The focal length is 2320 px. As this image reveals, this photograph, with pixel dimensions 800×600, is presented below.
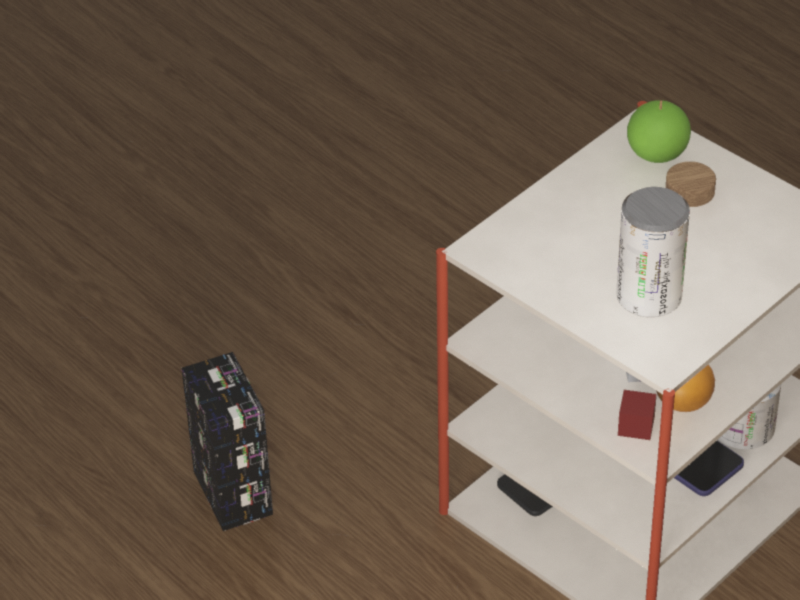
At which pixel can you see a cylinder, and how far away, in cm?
(692,182), 243.1 cm

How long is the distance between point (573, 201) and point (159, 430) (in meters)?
0.63

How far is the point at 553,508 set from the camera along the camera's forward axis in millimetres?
2659

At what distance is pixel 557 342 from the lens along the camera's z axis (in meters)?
2.48

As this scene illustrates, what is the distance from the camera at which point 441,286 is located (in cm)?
241.7

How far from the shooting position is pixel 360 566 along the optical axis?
261.2 cm

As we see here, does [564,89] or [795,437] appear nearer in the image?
[795,437]

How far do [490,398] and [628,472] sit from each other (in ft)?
0.61

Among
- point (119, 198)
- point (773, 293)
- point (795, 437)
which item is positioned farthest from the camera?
point (119, 198)

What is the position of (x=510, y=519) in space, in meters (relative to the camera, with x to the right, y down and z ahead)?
(0.126, 0.250, 2.649)

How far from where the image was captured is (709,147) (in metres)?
2.50

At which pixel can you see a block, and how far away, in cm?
(637, 414), 235.4 cm

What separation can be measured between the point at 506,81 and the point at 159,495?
0.87 m

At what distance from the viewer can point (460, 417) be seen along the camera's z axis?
2584 millimetres

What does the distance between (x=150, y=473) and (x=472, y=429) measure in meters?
0.41

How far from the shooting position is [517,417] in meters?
2.58

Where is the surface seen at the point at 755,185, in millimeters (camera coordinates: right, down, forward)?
(376, -121, 2457)

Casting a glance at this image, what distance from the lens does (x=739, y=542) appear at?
2618mm

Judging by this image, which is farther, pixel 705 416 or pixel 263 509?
pixel 263 509
